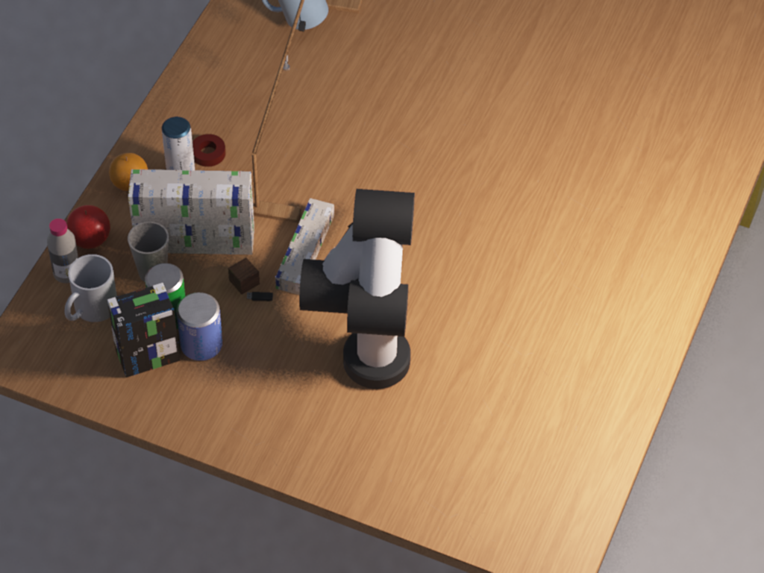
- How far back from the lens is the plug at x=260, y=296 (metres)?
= 3.60
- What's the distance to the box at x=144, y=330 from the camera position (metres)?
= 3.41
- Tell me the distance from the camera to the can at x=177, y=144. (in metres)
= 3.67
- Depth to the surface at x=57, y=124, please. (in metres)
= 5.05
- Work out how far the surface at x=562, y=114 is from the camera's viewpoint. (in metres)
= 3.88
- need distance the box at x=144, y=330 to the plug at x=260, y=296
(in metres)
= 0.27
